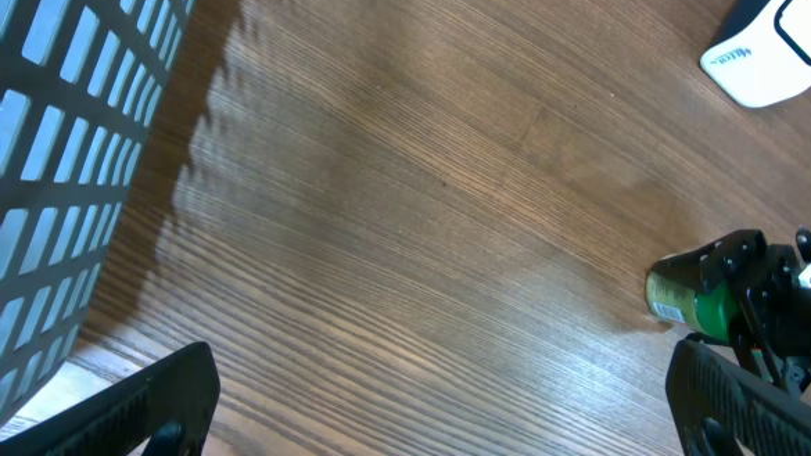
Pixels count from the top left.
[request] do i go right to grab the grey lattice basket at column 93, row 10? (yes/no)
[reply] No
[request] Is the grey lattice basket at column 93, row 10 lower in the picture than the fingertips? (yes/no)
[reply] No
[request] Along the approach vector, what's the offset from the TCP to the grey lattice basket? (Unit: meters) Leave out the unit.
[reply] 0.101
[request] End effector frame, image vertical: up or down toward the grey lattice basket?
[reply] up
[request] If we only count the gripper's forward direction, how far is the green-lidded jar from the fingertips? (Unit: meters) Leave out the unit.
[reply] 0.212
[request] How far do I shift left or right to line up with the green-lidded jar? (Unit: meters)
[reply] right by 0.204
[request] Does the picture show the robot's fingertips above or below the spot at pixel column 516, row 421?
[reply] Above
